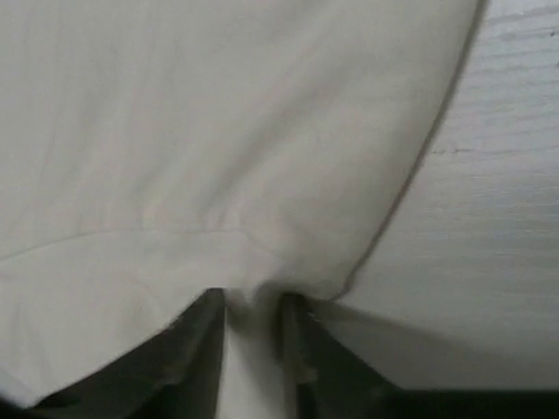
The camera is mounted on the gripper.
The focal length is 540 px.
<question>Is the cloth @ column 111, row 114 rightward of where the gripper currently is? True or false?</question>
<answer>False.</answer>
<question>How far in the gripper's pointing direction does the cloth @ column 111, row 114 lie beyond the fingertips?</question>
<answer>About 2.8 inches.</answer>
